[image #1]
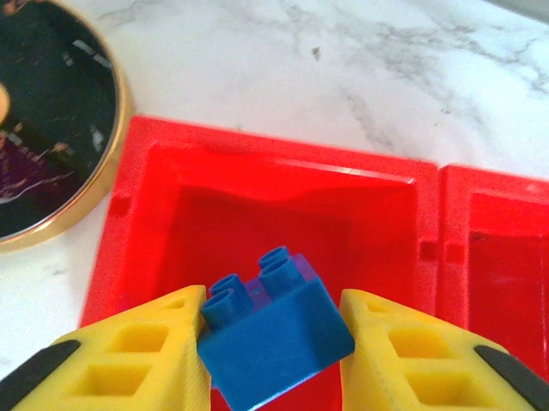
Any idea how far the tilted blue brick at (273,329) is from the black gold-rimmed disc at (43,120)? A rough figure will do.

18 centimeters

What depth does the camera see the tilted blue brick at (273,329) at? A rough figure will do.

8 centimeters

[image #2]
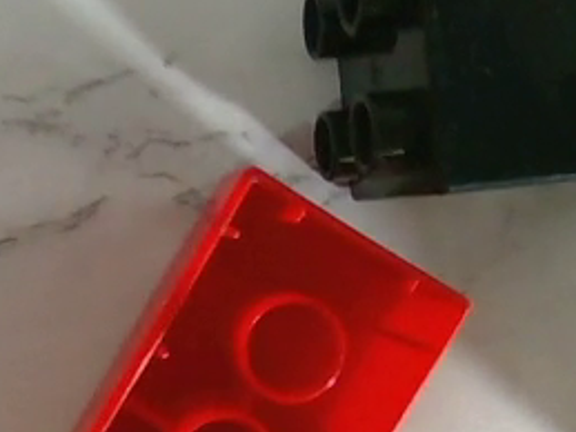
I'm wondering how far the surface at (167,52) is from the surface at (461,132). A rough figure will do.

4 centimeters

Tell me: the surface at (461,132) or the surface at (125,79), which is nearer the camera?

the surface at (461,132)

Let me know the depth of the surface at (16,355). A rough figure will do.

12 centimeters

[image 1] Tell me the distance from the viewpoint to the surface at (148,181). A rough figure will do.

13 centimeters

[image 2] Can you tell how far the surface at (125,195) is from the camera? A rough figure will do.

12 centimeters

